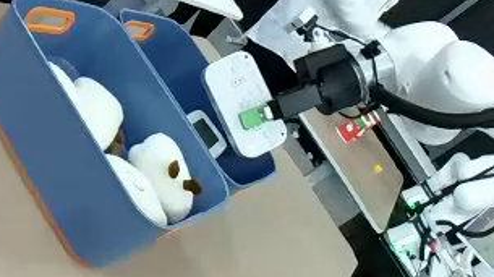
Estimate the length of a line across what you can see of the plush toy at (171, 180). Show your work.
Physical size ≈ 8.7 cm
Endpoints: (146, 142), (190, 210)
Apparent size = √((190 − 146)² + (210 − 142)²) = 81 px
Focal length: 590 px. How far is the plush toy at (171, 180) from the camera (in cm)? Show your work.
Distance = focal length × physical size / apparent size = 590 × 8.7 / 81 = 63.4 cm
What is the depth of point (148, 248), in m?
0.641
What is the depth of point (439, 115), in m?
0.726
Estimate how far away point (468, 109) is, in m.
0.714
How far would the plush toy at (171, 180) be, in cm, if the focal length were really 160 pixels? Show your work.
Distance = focal length × physical size / apparent size = 160 × 8.7 / 81 = 17.2 cm
